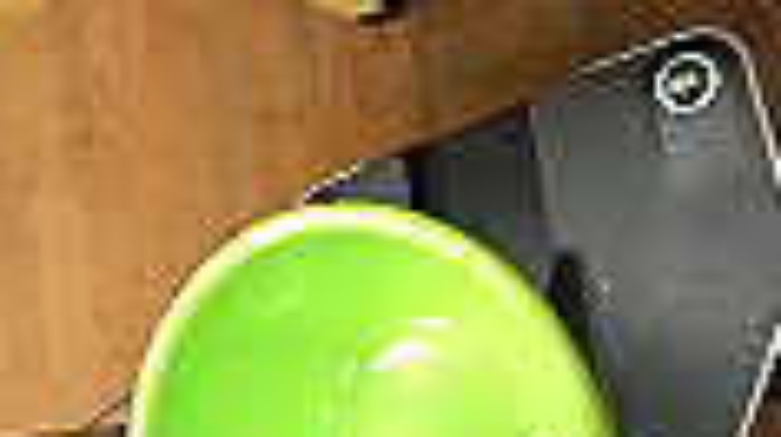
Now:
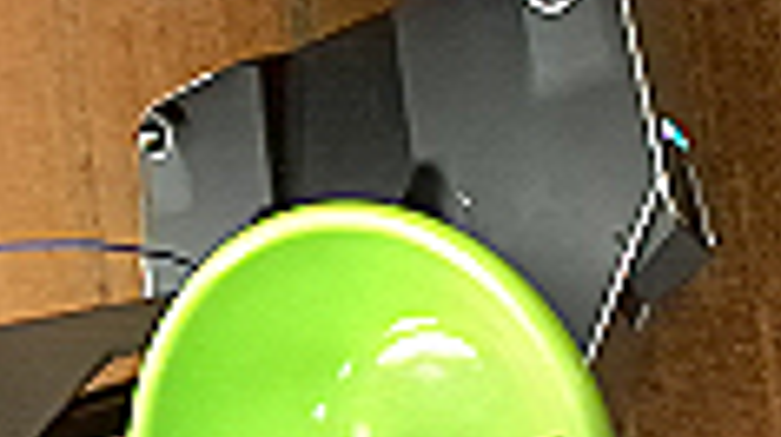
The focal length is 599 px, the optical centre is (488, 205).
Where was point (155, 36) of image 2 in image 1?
[294, 117]
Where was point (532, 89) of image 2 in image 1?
[668, 184]
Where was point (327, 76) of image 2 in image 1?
[464, 165]
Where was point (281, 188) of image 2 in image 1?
hidden
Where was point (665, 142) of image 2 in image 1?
out of view
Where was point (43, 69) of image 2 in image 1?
[197, 149]
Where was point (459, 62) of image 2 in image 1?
[595, 158]
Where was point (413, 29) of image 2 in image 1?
[549, 127]
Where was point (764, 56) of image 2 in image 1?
out of view
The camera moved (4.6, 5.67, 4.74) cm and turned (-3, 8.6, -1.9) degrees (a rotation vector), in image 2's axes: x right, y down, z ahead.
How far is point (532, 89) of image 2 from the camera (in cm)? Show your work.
In image 1: (668, 184)
Lens distortion: small
With the camera's turn undone = (668, 184) rotated by (3, -8.6, 1.9) degrees = (575, 158)
Parallax in y = 158 - 89 = 69 px
Pixels from centre = 158 - 205 = -47 px
Depth = (focal length * move down - pixels from centre * move ahead) / parallax = (599 * 5.67 - (-47) * 4.74) / 69 = (3396.33 - (-222.78)) / 69 = 3619.11 / 69 = 52.5 cm
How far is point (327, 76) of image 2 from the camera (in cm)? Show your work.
In image 1: (464, 165)
Lens distortion: small
With the camera's turn undone = (464, 165) rotated by (3, -8.6, 1.9) degrees = (374, 130)
Parallax in y = 130 - 76 = 54 px
Pixels from centre = 130 - 205 = -75 px
Depth = (focal length * move down - pixels from centre * move ahead) / parallax = (599 * 5.67 - (-75) * 4.74) / 54 = (3396.33 - (-355.5)) / 54 = 3751.83 / 54 = 69.5 cm
